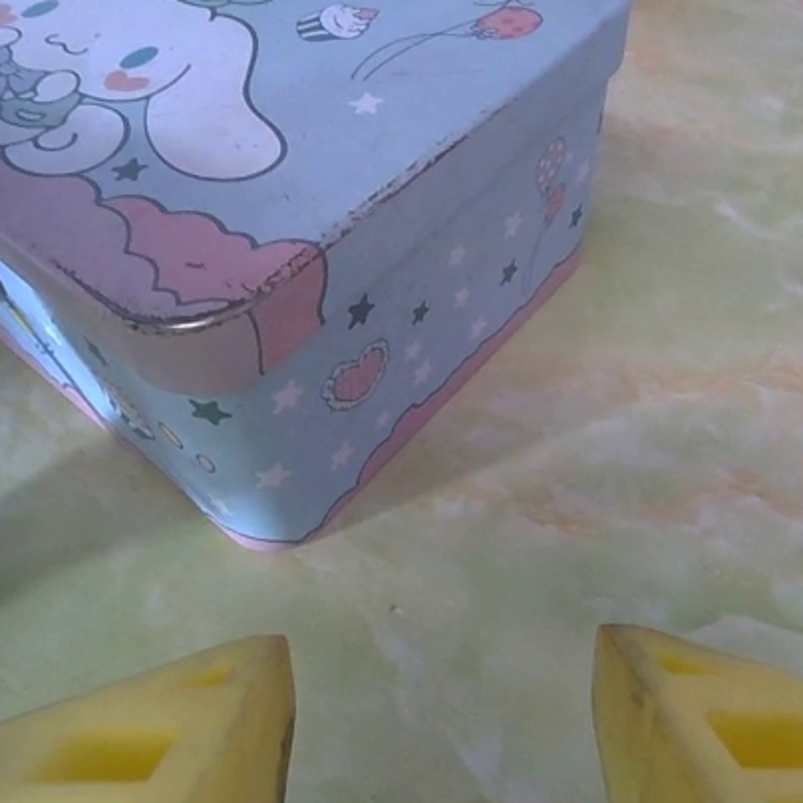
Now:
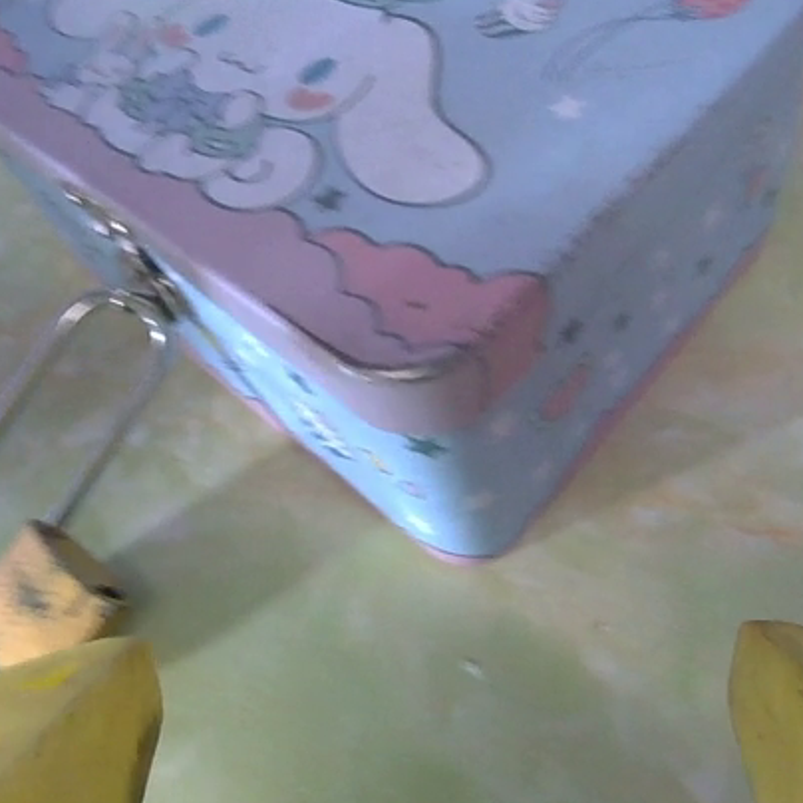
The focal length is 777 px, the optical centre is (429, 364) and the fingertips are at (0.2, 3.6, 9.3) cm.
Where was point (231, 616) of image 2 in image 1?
[20, 600]
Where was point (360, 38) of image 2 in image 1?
[185, 32]
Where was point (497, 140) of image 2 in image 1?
[297, 127]
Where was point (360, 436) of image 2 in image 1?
[152, 406]
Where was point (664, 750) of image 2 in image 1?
[445, 725]
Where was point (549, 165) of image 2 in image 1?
[341, 152]
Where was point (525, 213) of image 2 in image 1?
[312, 191]
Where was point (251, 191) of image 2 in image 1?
[53, 159]
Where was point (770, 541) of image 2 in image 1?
[558, 530]
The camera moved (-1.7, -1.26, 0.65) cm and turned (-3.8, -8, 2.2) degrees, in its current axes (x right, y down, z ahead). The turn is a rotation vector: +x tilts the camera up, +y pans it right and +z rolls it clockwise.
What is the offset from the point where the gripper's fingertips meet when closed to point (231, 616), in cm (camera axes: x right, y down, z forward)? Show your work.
Same point in image 1: (20, 600)
Lens distortion: small
With the camera's turn undone = (20, 600) rotated by (3.8, 8, -2.2) degrees = (163, 545)
Parallax in y = 545 - 616 = -71 px
Pixels from centre = 545 - 364 = 181 px
Depth = (focal length * move down - pixels from centre * move ahead) / parallax = (777 * (-1.26) - 181 * 0.65) / (-71) = (-979.02 - 117.65) / (-71) = -1096.67 / (-71) = 15.4 cm
Right of the camera = (x - centre x) * depth / focal length = (231 - 429) * 15.4 / 777 = -3.9 cm
Down from the camera = (y - centre y) * depth / focal length = (616 - 364) * 15.4 / 777 = 5.0 cm
Offset = (right, down, depth) - fingertips = (-3.9, 5.0, 15.4) - (0.2, 3.6, 9.3) = (-4.1, 1.4, 6.1) cm
Between the fingers? no
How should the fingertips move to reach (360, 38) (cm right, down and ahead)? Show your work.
Same point in image 1: (185, 32)
Lens distortion: small
With the camera's turn undone = (185, 32) rotated by (3.8, 8, -2.2) degrees = (281, -10)
Parallax in x = 281 - 360 = -79 px
Pixels from centre = 281 - 429 = -148 px
Depth = (focal length * move right - pixels from centre * move ahead) / parallax = (777 * (-1.7) - (-148) * 0.65) / (-79) = (-1320.9 - (-96.2)) / (-79) = -1224.7 / (-79) = 15.5 cm
Right of the camera = (x - centre x) * depth / focal length = (360 - 429) * 15.5 / 777 = -1.4 cm
Down from the camera = (y - centre y) * depth / focal length = (38 - 364) * 15.5 / 777 = -6.5 cm
Offset = (right, down, depth) - fingertips = (-1.4, -6.5, 15.5) - (0.2, 3.6, 9.3) = (-1.6, -10.1, 6.2) cm
Between the fingers? no
